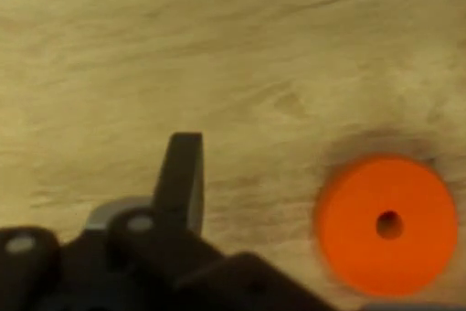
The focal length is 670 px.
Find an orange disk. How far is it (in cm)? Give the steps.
Location: (388, 263)
Opposite edges: (312, 219), (458, 229)
Span in the image = sqrt((458 - 312)^2 + (229 - 219)^2) = 146 px
Physical span ≈ 3.9 cm
Depth = focal length * physical span / span in the image = 670 * 3.9 / 146 = 17.9 cm
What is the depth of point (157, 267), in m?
0.102
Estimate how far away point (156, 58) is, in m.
0.178
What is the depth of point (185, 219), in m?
0.122
